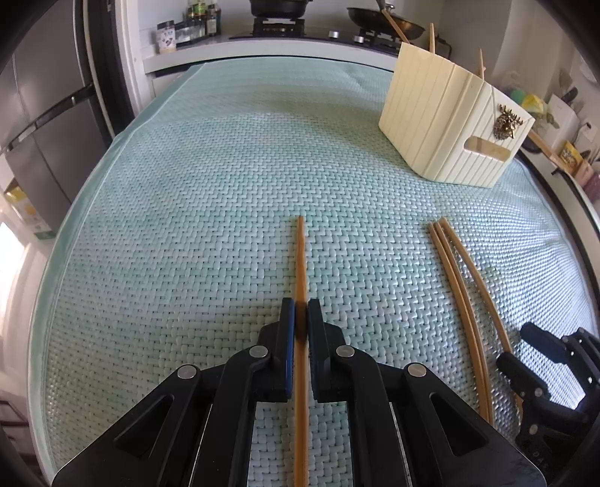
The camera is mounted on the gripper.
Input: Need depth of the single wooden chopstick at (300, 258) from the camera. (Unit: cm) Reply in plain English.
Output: Looking through the camera, the single wooden chopstick at (300, 258) is about 14.5cm away.
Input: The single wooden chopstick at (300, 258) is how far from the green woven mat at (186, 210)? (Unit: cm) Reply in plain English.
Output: Measured point to point, the green woven mat at (186, 210) and the single wooden chopstick at (300, 258) are 9.6cm apart.
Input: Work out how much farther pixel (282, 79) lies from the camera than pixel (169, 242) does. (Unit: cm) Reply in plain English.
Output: Seen from the camera, pixel (282, 79) lies further off than pixel (169, 242) by about 20.4cm.
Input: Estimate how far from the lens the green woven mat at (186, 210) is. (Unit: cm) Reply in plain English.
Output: As far as I can tell, the green woven mat at (186, 210) is 16.3cm from the camera.
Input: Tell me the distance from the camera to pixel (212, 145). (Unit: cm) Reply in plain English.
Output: The depth of pixel (212, 145) is 21.3cm.
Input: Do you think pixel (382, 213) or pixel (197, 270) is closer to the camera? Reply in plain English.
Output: Comparing pixel (382, 213) with pixel (197, 270), the nearer to the camera is pixel (197, 270).
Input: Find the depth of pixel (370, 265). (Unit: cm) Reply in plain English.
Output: Pixel (370, 265) sits 14.9cm from the camera.
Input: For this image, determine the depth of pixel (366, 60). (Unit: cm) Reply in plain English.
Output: Pixel (366, 60) has a depth from the camera of 48.8cm.
